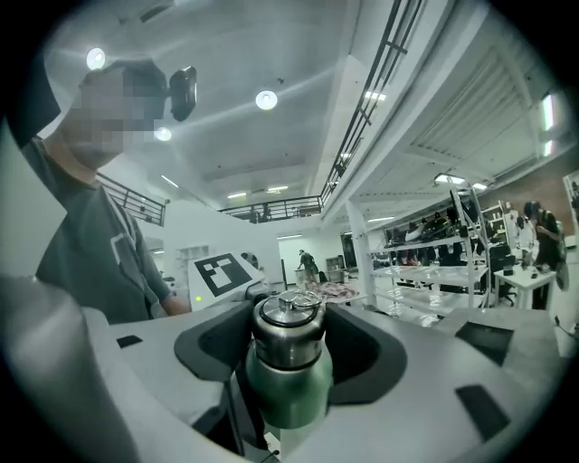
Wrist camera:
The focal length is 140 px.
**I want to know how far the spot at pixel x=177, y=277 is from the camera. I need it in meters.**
Its depth is about 3.26m.

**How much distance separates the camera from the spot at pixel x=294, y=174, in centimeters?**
The depth is 629cm.

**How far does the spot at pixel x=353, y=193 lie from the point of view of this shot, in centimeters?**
Maybe 259cm.

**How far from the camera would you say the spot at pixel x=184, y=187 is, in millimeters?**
The camera is 5616mm from the spot at pixel x=184, y=187.

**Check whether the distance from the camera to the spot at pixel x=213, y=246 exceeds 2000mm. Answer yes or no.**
Yes.

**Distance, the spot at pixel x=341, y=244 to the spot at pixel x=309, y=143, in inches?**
Straight line: 183in.

